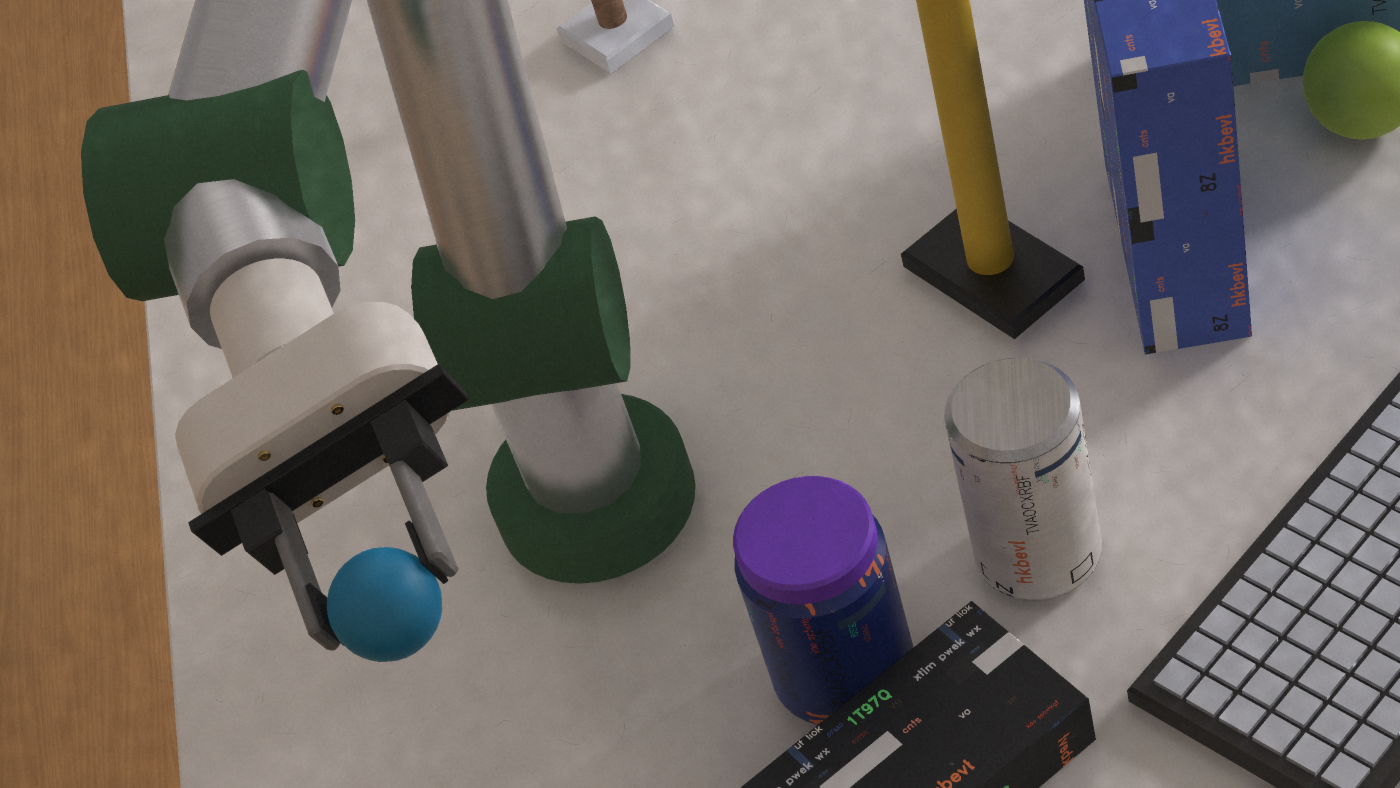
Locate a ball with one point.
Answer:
[384,604]

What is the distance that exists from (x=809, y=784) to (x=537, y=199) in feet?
1.022

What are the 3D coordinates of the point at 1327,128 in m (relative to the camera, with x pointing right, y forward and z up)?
(0.359, 1.450, 0.152)

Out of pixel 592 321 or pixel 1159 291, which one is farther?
pixel 1159 291

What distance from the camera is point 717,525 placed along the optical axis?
1378 millimetres

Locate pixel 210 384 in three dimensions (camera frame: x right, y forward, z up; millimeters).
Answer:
(-296, 1532, 6)

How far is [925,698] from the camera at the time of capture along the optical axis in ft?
4.042

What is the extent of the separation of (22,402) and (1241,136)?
1754 millimetres

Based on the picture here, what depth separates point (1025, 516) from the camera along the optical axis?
124.4 cm

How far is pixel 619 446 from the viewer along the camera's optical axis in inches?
52.82

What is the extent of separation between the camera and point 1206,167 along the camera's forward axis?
1286mm

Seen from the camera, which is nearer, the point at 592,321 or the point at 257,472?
the point at 257,472

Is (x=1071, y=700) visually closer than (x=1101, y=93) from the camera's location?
Yes

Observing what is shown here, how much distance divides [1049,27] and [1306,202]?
0.223 metres

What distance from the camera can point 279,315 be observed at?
1.012 metres

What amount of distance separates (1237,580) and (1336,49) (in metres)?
0.338

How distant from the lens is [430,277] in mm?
1258

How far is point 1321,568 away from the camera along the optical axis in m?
1.257
